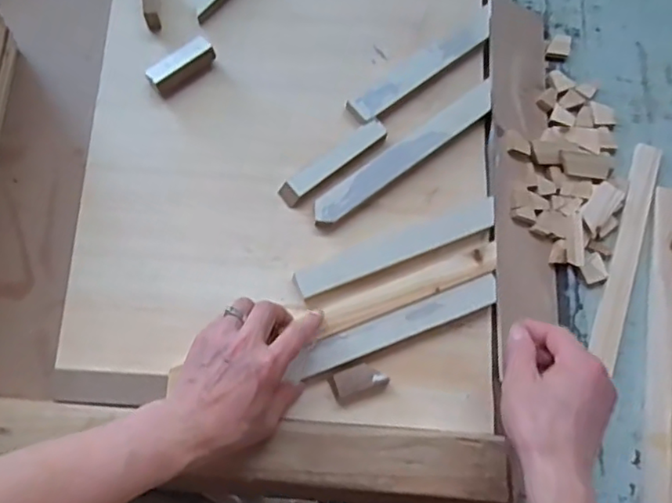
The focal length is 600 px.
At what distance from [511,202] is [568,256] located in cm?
8.7

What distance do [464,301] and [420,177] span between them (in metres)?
0.14

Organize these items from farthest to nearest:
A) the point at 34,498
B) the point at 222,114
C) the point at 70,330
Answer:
the point at 222,114, the point at 70,330, the point at 34,498

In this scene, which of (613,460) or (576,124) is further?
(576,124)

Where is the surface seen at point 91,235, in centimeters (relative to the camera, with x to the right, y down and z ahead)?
(-25.5, -1.7, 59.6)

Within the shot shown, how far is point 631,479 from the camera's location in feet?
2.07

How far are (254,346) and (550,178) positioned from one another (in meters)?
0.39

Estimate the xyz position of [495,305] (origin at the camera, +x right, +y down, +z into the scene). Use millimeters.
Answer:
(153, 53, 614)

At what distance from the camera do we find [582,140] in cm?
70.9

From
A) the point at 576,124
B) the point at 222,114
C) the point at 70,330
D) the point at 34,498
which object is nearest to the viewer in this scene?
the point at 34,498

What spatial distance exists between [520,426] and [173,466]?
0.870ft

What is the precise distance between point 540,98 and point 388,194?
0.742 ft

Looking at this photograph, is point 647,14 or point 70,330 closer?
point 70,330

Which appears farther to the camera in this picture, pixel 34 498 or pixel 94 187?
pixel 94 187

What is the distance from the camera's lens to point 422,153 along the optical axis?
0.64 meters

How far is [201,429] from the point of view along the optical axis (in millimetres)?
468

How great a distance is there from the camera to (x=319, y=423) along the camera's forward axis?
1.876ft

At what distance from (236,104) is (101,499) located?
0.41 metres

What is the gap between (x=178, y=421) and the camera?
46.5cm

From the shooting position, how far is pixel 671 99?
2.453ft

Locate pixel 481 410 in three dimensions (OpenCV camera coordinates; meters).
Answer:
(0.135, 0.152, 0.596)

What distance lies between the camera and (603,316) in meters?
0.66

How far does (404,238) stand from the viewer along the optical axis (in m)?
0.62
